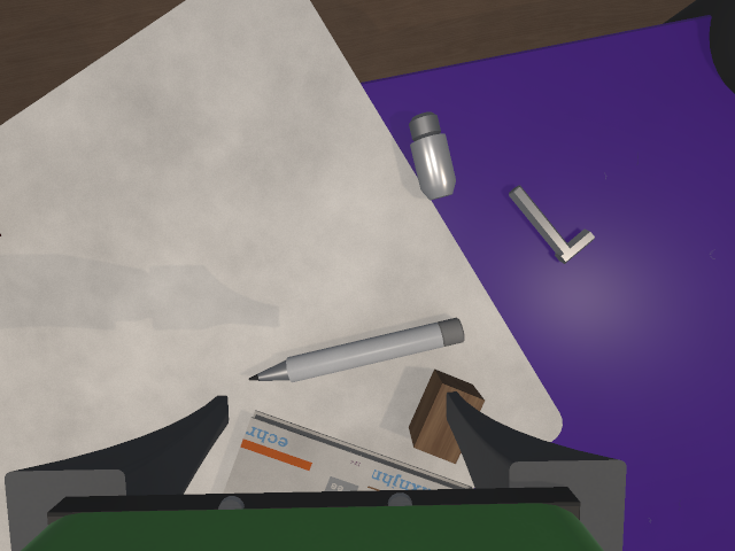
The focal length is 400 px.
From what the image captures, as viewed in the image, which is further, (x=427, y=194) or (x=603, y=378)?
(x=603, y=378)

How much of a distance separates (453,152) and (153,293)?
0.204 m

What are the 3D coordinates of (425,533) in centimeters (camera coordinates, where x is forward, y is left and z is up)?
(6.9, -1.0, -4.5)

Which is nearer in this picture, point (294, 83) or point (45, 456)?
point (294, 83)

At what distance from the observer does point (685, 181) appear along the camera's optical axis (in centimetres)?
24.5

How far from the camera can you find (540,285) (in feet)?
0.821

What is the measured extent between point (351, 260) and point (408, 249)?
3.5cm

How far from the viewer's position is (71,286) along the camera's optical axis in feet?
0.802

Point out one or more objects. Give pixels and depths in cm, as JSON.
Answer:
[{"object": "marker", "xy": [365, 351], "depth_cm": 23.6}, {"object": "block", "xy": [433, 416], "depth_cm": 23.0}, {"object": "plug", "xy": [432, 156], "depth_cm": 22.0}, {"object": "hex key", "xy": [548, 230], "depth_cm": 23.9}]

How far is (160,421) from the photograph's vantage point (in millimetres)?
254

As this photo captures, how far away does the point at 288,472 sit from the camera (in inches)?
9.74

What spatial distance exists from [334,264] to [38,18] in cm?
125.3

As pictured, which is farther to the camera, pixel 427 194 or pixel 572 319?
pixel 572 319

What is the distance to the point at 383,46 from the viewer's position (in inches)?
39.47

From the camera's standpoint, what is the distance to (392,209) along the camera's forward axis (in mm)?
243

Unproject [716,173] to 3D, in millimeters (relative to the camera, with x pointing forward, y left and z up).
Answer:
(245, -215, 63)

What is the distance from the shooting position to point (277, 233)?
24.3cm
